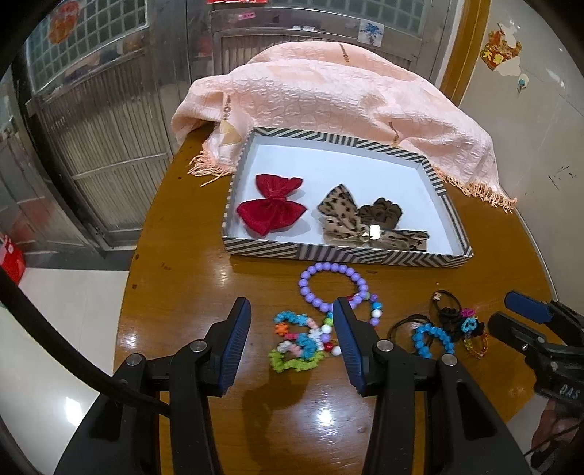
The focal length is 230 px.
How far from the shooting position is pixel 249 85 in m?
0.31

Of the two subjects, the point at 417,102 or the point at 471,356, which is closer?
the point at 471,356

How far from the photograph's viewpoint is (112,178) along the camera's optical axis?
738 millimetres

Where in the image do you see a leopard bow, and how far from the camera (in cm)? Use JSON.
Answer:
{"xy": [343, 216], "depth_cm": 25.6}

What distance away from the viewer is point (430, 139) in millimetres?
384

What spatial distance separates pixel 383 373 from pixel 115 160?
1060 millimetres

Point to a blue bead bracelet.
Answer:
(425, 338)

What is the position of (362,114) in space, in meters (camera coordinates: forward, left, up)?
(0.355, -0.130, 0.245)

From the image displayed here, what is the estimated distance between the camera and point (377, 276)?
25.4 centimetres

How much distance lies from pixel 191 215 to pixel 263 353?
7.87 inches

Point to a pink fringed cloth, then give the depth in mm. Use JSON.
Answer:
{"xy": [329, 99], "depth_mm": 332}

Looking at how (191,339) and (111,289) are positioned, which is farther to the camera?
(111,289)

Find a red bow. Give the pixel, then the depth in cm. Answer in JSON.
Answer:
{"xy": [272, 210], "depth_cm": 25.9}

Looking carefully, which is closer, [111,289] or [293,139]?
[293,139]

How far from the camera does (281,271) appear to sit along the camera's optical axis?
0.25 m

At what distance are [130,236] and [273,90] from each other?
47.68 inches

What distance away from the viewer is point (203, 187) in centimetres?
31.1

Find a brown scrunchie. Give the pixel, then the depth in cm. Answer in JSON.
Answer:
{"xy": [381, 211], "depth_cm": 27.1}

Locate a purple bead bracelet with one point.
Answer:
(307, 292)

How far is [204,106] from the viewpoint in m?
0.31

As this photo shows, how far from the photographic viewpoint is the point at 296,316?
21.4 cm

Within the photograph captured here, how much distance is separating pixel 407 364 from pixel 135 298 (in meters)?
0.27

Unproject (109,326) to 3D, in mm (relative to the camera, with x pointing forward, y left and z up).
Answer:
(850, 990, -435)
